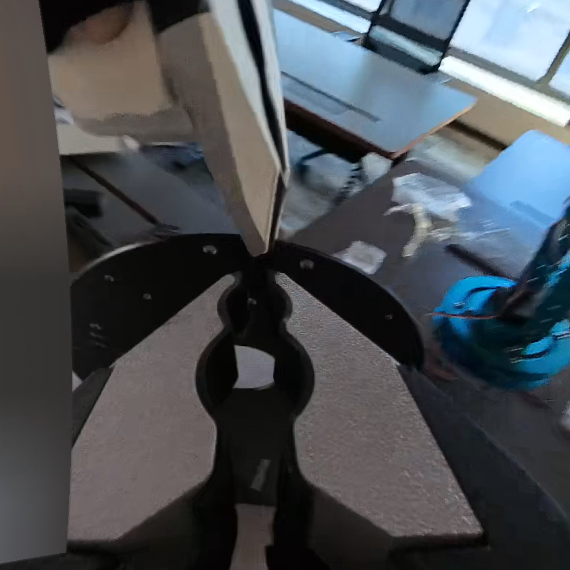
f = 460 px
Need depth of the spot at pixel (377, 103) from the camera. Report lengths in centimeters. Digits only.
188.7
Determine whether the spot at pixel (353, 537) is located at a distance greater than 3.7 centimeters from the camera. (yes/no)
Yes.
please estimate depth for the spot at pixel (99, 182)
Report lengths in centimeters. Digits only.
118.8
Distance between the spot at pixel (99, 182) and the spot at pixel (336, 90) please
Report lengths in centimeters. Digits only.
110.9
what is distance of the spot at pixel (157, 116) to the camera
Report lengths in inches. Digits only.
5.2
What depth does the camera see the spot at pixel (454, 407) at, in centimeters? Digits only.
8.7
